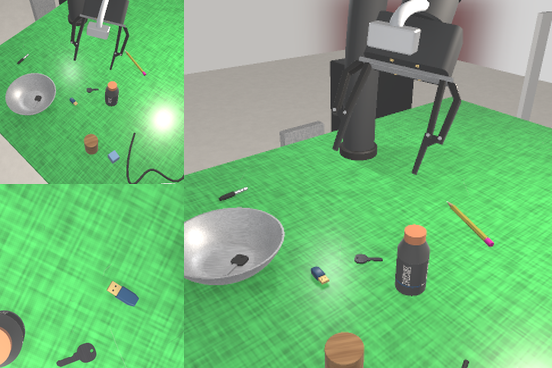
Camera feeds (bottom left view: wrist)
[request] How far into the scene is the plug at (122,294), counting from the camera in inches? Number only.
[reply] 13.3
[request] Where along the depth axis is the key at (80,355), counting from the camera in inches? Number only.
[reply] 13.1
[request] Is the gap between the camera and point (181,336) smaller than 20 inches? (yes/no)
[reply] yes
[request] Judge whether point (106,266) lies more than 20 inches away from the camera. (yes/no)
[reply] no
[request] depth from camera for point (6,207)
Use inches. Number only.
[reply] 13.0
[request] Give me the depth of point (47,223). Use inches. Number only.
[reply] 13.3
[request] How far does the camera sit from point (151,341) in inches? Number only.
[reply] 13.8
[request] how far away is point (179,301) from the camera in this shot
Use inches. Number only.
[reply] 14.2
